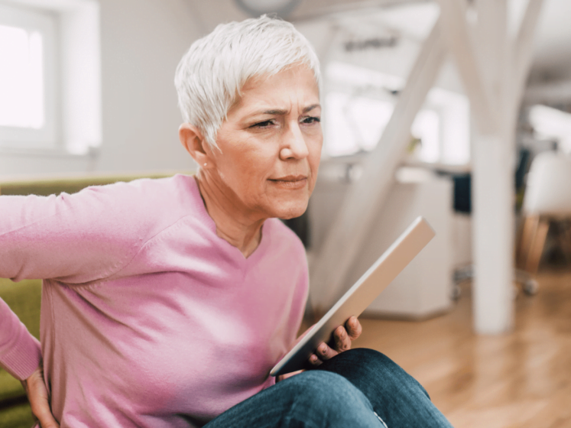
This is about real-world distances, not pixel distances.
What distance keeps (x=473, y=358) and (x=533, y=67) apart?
664 cm

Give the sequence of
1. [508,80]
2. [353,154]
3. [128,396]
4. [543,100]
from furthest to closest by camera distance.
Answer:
1. [543,100]
2. [353,154]
3. [508,80]
4. [128,396]

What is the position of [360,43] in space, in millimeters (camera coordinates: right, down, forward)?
(724, -1642, 5264)

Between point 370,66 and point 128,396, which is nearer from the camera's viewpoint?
point 128,396

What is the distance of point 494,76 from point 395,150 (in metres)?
0.58

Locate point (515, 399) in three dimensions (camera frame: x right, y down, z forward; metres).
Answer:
(0.77, 0.62, 1.81)

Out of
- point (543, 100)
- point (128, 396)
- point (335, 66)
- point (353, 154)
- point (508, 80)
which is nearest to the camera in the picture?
point (128, 396)

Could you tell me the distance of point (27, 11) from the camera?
318 centimetres

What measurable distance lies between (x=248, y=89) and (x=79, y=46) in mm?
3014

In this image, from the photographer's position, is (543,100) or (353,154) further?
(543,100)

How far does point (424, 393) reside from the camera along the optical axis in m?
0.82

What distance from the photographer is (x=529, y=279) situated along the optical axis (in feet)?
12.7

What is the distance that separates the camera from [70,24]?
335cm

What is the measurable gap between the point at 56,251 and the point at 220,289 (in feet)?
0.76

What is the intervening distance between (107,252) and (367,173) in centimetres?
224

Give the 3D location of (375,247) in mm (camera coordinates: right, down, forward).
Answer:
(529, 195, 3196)

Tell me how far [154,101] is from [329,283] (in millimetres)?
1786

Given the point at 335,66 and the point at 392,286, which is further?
the point at 335,66

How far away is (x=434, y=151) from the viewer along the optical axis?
6854 millimetres

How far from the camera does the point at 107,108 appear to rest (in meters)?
3.39

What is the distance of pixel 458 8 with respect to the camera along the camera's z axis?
7.15 feet

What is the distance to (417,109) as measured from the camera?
282 cm

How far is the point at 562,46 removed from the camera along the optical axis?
6.54 m
